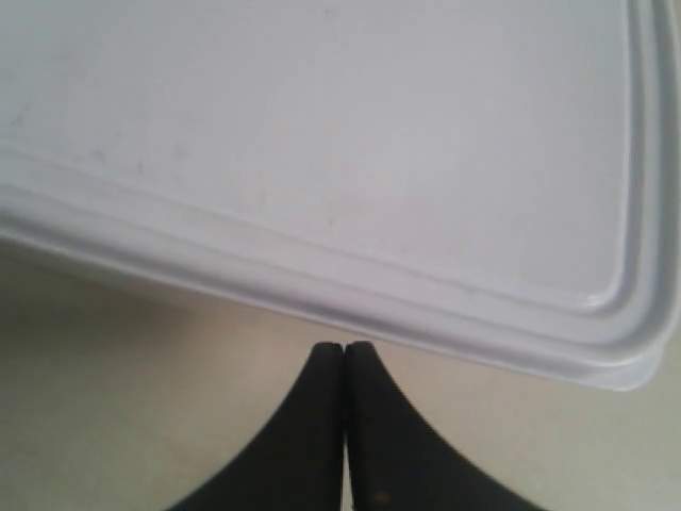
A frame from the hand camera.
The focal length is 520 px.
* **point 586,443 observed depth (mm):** 176
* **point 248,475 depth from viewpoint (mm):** 67
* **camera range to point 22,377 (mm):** 141
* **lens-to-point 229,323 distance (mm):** 159
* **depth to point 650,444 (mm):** 182
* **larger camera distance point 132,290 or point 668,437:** point 668,437
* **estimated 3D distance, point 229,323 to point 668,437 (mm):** 157
